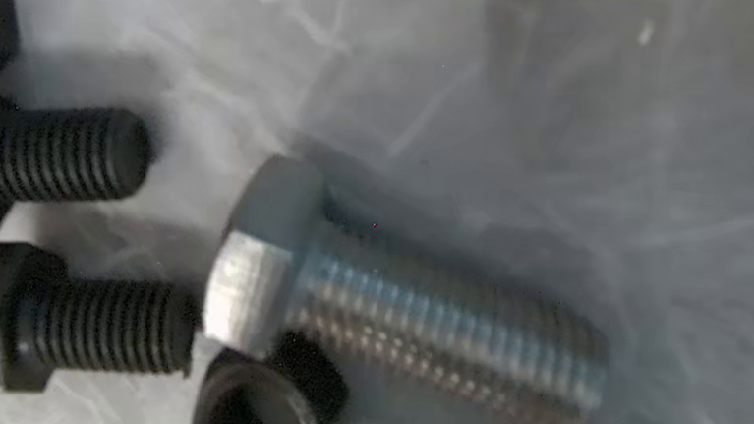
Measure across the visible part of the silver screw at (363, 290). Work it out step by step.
Physical size ≈ 5.0 cm
Edges: (224, 238), (605, 382)
Size in the image = √((605 − 224)² + (382 − 238)²) = 407 px
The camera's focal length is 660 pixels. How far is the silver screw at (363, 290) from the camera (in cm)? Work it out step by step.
Distance = focal length × physical size ÷ size in the image = 660 × 5.0 ÷ 407 = 8.1 cm
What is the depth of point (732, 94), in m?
0.08
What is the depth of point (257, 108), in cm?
10.2
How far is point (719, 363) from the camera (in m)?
0.09
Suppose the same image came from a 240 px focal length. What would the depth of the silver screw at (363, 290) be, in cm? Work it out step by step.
Distance = focal length × physical size ÷ size in the image = 240 × 5.0 ÷ 407 = 2.9 cm
